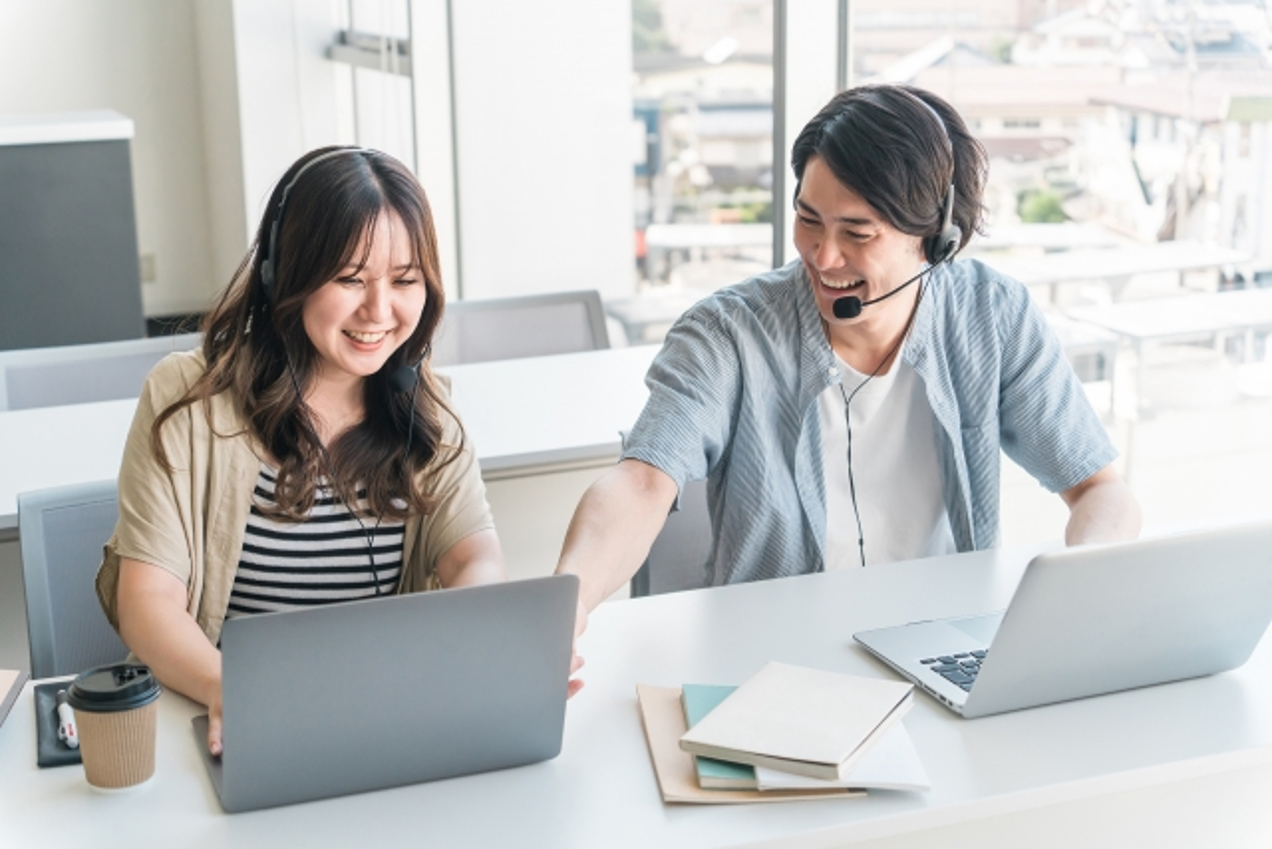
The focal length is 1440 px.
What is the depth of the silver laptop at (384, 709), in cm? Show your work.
Opposite edges: (191, 721), (568, 668)
Real span ≈ 31.1 cm
Span in the image = √((568 - 191)² + (721 - 668)²) = 381 px
Distance from the camera = focal length × real span / span in the image = 1440 × 31.1 / 381 = 117.5 cm
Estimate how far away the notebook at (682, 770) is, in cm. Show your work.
Opposite edges: (638, 683), (848, 797)
Real span ≈ 21.1 cm
Span in the image = √((848 - 638)² + (797 - 683)²) = 239 px
Distance from the camera = focal length × real span / span in the image = 1440 × 21.1 / 239 = 127.1 cm
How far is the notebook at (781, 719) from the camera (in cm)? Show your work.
Opposite edges: (680, 744), (911, 684)
Real span ≈ 21.6 cm
Span in the image = √((911 - 680)² + (744 - 684)²) = 239 px
Distance from the camera = focal length × real span / span in the image = 1440 × 21.6 / 239 = 130.1 cm
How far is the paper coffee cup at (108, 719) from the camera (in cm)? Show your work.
Opposite edges: (114, 663), (113, 789)
Real span ≈ 10.5 cm
Span in the image = √((114 - 113)² + (789 - 663)²) = 126 px
Distance from the camera = focal length × real span / span in the image = 1440 × 10.5 / 126 = 120.0 cm
